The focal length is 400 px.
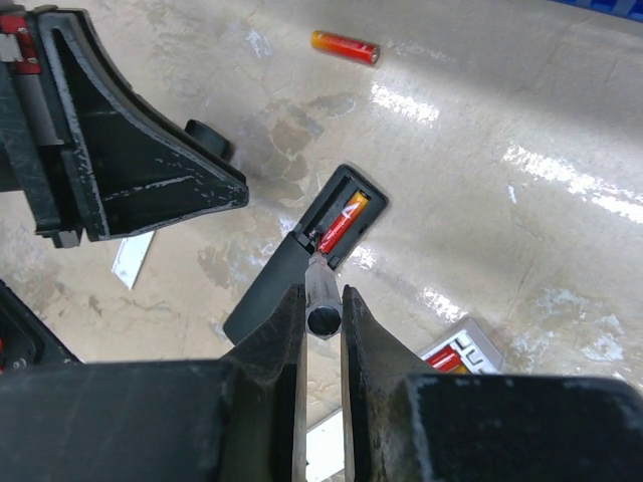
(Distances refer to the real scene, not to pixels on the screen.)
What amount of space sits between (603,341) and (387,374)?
17.5 cm

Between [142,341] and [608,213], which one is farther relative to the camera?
[142,341]

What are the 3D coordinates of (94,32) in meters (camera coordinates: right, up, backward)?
(-0.116, 0.106, -0.193)

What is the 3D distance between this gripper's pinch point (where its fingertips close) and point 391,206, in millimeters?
103

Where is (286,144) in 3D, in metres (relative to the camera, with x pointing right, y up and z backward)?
(-0.028, 0.069, -0.263)

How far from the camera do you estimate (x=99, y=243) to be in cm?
36.6

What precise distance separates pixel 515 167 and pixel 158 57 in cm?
27.7

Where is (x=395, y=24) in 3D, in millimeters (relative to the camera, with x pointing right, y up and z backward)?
(37, 127, -223)

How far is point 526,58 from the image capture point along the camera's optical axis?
195 millimetres

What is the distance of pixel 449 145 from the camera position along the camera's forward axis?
216 millimetres

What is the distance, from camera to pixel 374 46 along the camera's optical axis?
8.95 inches

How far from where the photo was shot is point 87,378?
34 mm

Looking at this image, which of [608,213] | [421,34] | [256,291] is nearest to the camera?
[608,213]

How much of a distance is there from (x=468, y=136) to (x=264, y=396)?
199 mm

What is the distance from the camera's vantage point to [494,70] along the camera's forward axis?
20.2cm

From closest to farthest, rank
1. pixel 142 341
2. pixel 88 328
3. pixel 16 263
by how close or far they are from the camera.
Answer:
pixel 142 341 < pixel 88 328 < pixel 16 263

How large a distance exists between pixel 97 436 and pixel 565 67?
0.752 feet

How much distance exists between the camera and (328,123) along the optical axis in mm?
248

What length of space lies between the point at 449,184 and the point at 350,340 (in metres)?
0.15

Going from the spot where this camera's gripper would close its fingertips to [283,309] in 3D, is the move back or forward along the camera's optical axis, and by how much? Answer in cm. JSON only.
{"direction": "back", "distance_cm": 3.4}

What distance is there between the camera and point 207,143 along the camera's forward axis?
284 millimetres

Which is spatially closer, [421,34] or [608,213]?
[608,213]

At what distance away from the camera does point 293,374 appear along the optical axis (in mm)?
78

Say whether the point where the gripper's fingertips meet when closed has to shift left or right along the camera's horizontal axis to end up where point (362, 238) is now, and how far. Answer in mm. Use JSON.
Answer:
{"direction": "right", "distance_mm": 22}

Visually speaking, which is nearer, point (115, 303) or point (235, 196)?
point (235, 196)

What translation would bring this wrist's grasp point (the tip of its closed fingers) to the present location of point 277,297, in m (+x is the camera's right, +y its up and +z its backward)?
(-0.033, -0.016, -0.117)

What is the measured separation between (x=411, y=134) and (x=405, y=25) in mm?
60
